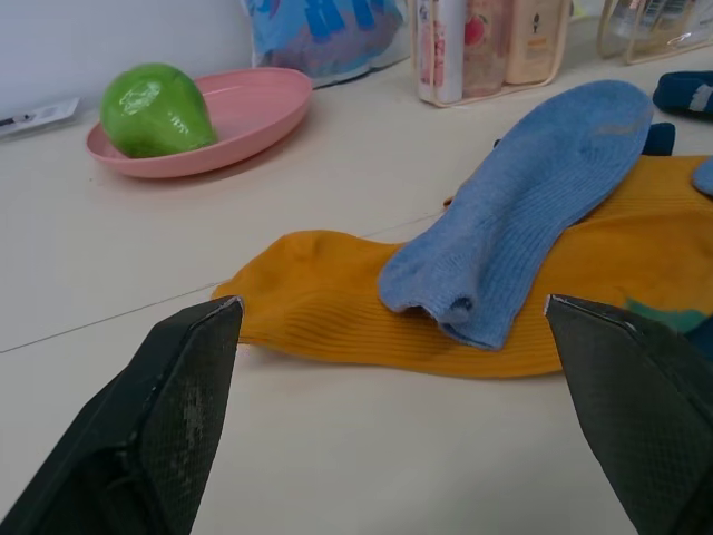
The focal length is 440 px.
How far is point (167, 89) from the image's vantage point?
323mm

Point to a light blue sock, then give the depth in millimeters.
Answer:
[535, 190], 235 millimeters

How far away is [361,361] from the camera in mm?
182

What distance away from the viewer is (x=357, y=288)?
21.0 centimetres

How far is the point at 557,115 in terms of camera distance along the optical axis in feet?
0.917

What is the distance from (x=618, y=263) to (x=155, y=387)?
0.609ft

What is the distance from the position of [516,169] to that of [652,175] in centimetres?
8.0

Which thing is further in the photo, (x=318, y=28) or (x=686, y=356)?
(x=318, y=28)

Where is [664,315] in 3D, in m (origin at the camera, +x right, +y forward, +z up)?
(0.113, 0.161, -0.018)

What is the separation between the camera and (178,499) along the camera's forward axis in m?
0.066

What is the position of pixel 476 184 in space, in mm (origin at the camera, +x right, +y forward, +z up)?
(63, 231, 44)

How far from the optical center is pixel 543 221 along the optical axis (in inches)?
8.37

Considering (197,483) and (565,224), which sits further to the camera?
(565,224)

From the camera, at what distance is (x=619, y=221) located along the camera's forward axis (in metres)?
0.189

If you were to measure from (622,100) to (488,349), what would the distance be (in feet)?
0.619

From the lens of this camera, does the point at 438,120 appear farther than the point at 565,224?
Yes

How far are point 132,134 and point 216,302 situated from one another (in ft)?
0.953

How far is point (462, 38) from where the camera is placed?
1.143ft
